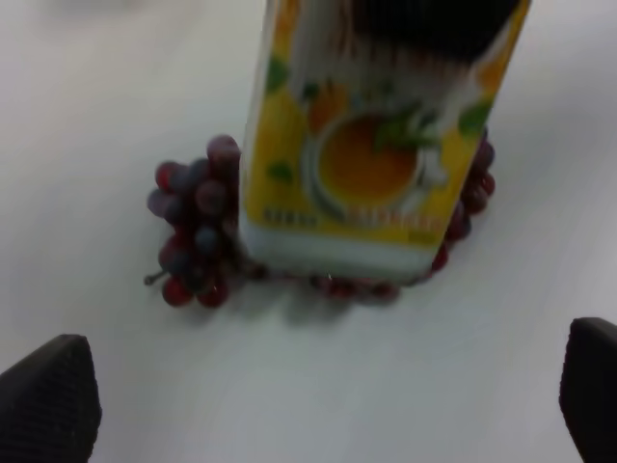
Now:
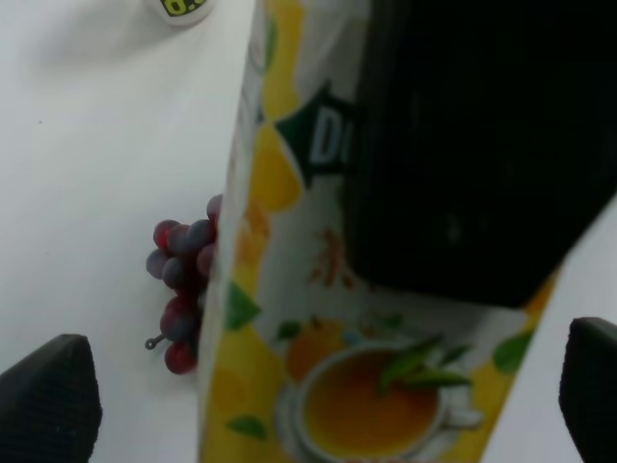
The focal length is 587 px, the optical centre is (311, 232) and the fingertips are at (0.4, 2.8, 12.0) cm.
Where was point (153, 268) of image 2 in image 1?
[154, 206]
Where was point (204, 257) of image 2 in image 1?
[203, 193]
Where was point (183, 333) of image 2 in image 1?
[180, 265]
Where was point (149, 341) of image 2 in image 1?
[147, 278]
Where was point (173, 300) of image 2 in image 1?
[171, 236]
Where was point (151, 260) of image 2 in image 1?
[152, 198]
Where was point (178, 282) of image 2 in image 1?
[178, 218]
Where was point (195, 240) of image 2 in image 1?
[194, 177]
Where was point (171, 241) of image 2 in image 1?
[171, 179]
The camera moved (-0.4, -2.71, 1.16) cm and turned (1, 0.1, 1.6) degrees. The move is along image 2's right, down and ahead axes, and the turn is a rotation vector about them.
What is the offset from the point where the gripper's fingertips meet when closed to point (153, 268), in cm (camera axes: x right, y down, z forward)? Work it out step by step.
In image 1: (154, 206)
Lens distortion: small
Without the rotation = (154, 206) rotated by (-1, -0.1, -1.6) degrees = (152, 221)
Shift in y = 221 − 268 = -47 px
Pixels from centre = 221 − 232 = -11 px
Depth = (focal length × move down − pixels from centre × move ahead) ÷ shift = (587 × (-2.71) − (-11) × 1.16) ÷ (-47) = (-1590.77 − (-12.76)) ÷ (-47) = -1578.01 ÷ (-47) = 33.6 cm
Right of the camera = (x − centre x) × depth ÷ focal length = (153 − 311) × 33.6 ÷ 587 = -9.0 cm
Down from the camera = (y − centre y) × depth ÷ focal length = (268 − 232) × 33.6 ÷ 587 = 2.1 cm
From the fingertips = (right, down, depth) − fingertips = (-9.0, 2.1, 33.6) − (0.4, 2.8, 12.0) = (-9.4, -0.7, 21.6) cm
Between the fingers? no
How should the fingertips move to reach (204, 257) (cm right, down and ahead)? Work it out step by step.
In image 1: (203, 193)
Lens distortion: small
Without the rotation = (203, 193) rotated by (-1, -0.1, -1.6) degrees = (201, 206)
Shift in y = 206 − 257 = -51 px
Pixels from centre = 206 − 232 = -26 px
Depth = (focal length × move down − pixels from centre × move ahead) ÷ shift = (587 × (-2.71) − (-26) × 1.16) ÷ (-51) = (-1590.77 − (-30.16)) ÷ (-51) = -1560.61 ÷ (-51) = 30.6 cm
Right of the camera = (x − centre x) × depth ÷ focal length = (204 − 311) × 30.6 ÷ 587 = -5.6 cm
Down from the camera = (y − centre y) × depth ÷ focal length = (257 − 232) × 30.6 ÷ 587 = 1.3 cm
From the fingertips = (right, down, depth) − fingertips = (-5.6, 1.3, 30.6) − (0.4, 2.8, 12.0) = (-6.0, -1.5, 18.6) cm
Between the fingers? no
